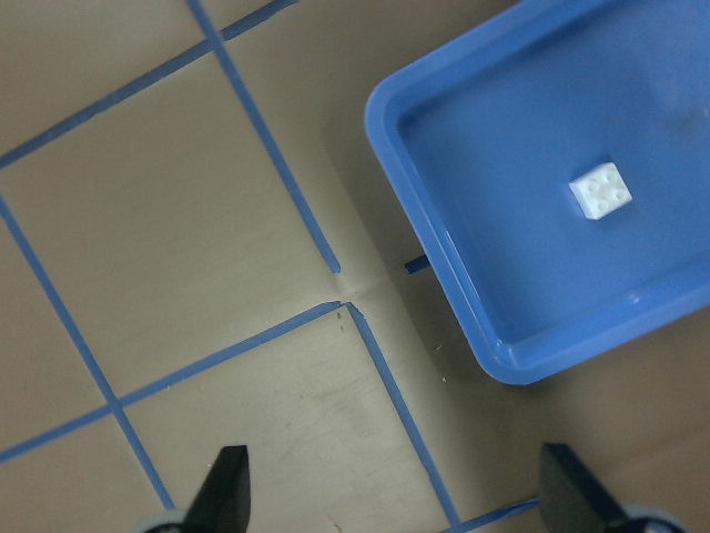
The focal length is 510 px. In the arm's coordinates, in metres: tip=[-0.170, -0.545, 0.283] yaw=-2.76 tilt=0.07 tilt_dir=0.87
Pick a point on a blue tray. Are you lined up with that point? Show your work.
Blue tray: at (558, 89)
Where the gripper would land: (392, 288)
Error right in the picture ≈ 0.134 m
Error up in the picture ≈ 0.163 m
Picture right, in the arm's axes = (cos(yaw), sin(yaw)) = (cos(-2.76), sin(-2.76)) = (-0.928, -0.372)
Picture up, in the arm's axes = (-sin(yaw), cos(yaw)) = (0.372, -0.928)
Move = error right * picture right + error up * picture up = 0.134 * (-0.928, -0.372) + 0.163 * (0.372, -0.928) = (-0.064, -0.201) m
Target = tip + move = (-0.170, -0.545) + (-0.064, -0.201) = (-0.234, -0.746) m
Length of the move = sqrt((-0.064)^2 + (-0.201)^2) = 0.211 m
Lined up (within 0.02 m)? 0.211 >= 0.02, so no
